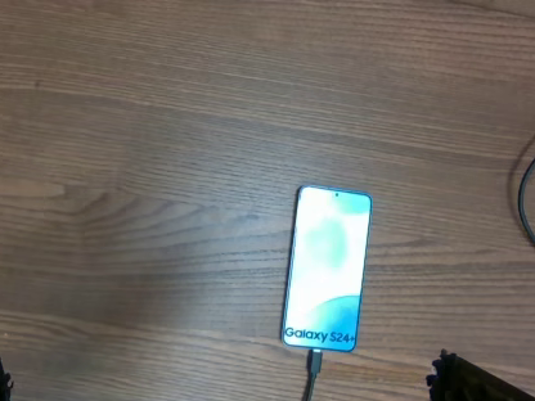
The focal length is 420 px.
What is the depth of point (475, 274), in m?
0.43
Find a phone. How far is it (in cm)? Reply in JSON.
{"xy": [332, 217], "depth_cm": 41.1}
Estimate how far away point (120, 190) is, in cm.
39.9
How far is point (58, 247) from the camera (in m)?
0.39
